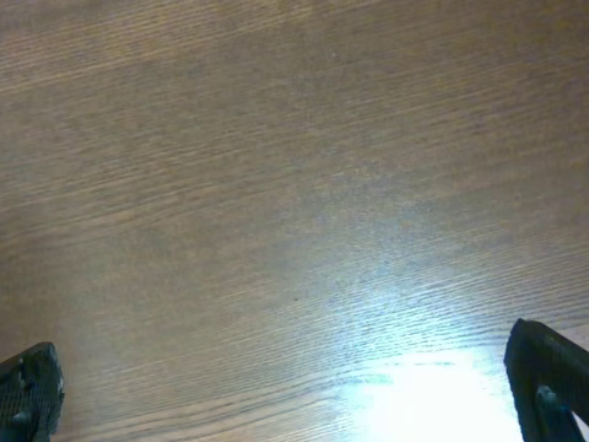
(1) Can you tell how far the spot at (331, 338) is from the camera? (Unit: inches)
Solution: approx. 11.9 in
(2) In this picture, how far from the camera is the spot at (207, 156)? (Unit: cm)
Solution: approx. 26.5 cm
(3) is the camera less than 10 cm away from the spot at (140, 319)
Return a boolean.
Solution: false
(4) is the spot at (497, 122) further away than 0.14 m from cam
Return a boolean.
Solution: true
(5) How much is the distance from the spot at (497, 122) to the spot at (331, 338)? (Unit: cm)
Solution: approx. 19.7 cm
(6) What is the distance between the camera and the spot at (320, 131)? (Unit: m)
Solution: approx. 0.277 m
